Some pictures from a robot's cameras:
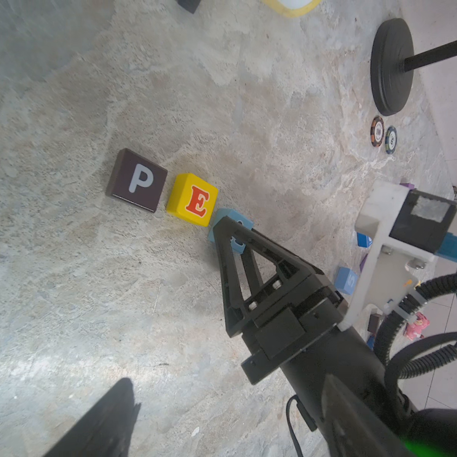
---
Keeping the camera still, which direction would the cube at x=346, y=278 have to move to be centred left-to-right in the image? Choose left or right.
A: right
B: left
B
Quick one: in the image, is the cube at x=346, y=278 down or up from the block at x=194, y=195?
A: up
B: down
B
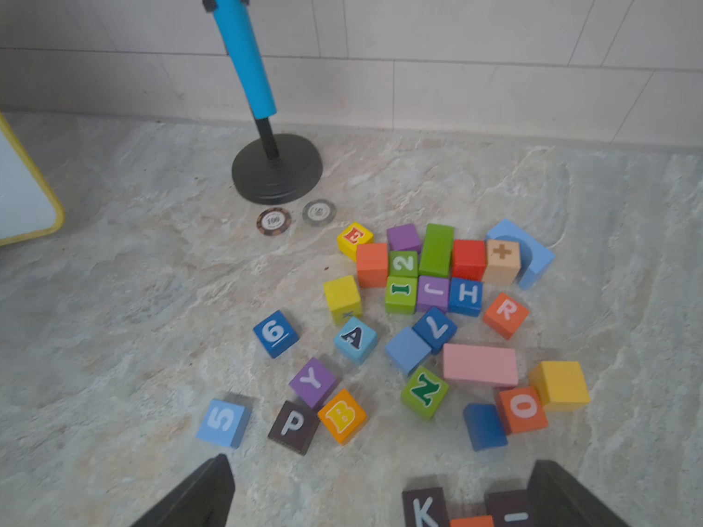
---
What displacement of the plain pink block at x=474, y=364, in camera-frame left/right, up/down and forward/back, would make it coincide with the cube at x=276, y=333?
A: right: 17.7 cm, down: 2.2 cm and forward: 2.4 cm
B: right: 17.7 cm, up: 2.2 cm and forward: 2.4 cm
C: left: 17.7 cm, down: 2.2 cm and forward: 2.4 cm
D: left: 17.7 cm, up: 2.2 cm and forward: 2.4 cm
D
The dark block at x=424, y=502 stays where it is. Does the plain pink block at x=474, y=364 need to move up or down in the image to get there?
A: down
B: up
A
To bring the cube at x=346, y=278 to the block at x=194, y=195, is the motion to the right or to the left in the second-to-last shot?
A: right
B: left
B
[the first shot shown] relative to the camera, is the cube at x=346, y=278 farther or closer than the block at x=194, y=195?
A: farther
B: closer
A
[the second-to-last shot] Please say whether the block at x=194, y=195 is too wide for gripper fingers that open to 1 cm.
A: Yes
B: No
A
